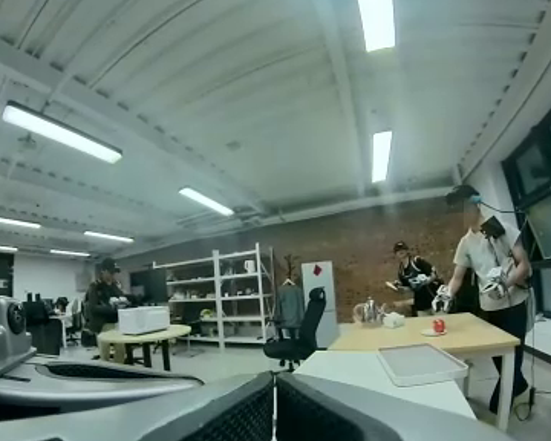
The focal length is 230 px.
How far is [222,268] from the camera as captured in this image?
4851 millimetres

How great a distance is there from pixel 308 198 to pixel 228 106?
9.160ft

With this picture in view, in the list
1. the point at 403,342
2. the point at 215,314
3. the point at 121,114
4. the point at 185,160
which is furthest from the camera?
the point at 215,314

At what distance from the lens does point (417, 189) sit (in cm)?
399.8

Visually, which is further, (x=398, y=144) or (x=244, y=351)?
(x=244, y=351)

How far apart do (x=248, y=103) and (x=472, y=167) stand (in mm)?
3337

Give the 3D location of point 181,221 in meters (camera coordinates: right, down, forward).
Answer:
(-2.031, -0.021, 4.844)

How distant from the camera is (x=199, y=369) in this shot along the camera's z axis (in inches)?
113.27

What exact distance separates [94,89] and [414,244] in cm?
480.1

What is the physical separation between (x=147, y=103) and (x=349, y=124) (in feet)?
6.479

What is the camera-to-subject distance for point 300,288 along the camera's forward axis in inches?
155.43

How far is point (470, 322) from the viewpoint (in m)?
1.187

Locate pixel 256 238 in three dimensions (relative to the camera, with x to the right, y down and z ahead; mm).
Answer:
(-416, 375, 5014)

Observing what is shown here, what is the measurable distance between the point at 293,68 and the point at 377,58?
0.703 meters

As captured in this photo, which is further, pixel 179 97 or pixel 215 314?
pixel 215 314

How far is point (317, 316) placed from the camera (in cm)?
238.0

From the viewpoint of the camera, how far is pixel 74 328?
13.730 ft

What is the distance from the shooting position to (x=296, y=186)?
162.19 inches

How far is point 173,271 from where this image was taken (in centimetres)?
542.2

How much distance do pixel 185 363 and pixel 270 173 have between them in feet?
10.974

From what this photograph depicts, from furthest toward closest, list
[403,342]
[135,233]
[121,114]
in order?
[135,233] > [121,114] > [403,342]

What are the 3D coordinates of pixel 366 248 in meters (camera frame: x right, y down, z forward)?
(1.678, 0.489, 4.074)

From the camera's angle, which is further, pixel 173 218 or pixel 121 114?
pixel 173 218
